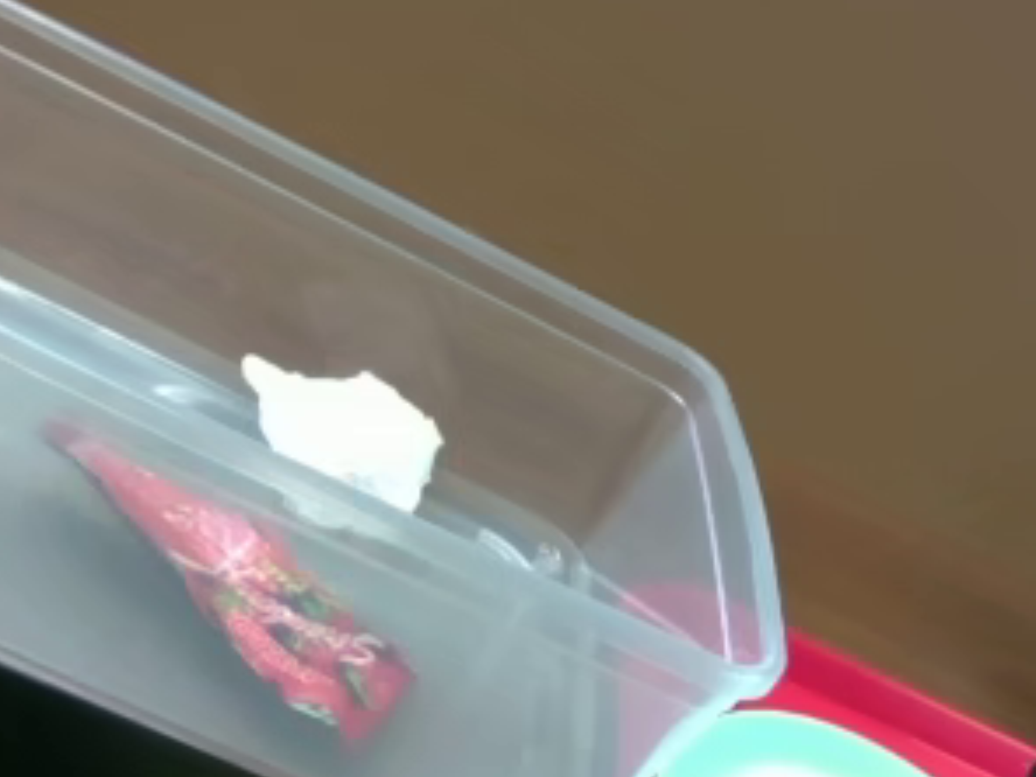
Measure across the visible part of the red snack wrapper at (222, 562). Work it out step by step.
Real size ≈ 9.9 cm
Opposite edges: (90, 434), (384, 719)
Apparent size = √((384 − 90)² + (719 − 434)²) = 409 px
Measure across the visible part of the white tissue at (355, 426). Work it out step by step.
Real size ≈ 6.8 cm
Opposite edges: (247, 377), (432, 462)
Apparent size = √((432 − 247)² + (462 − 377)²) = 204 px
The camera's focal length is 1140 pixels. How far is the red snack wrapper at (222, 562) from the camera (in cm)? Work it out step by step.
Distance = focal length × real size / apparent size = 1140 × 9.9 / 409 = 27.6 cm
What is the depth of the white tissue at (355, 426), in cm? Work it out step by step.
Distance = focal length × real size / apparent size = 1140 × 6.8 / 204 = 38.0 cm
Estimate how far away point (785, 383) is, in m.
0.64
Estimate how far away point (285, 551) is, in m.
0.26
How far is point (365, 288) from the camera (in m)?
0.41
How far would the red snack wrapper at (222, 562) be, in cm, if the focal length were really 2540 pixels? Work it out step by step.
Distance = focal length × real size / apparent size = 2540 × 9.9 / 409 = 61.5 cm
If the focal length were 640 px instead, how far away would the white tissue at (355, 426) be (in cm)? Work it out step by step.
Distance = focal length × real size / apparent size = 640 × 6.8 / 204 = 21.3 cm
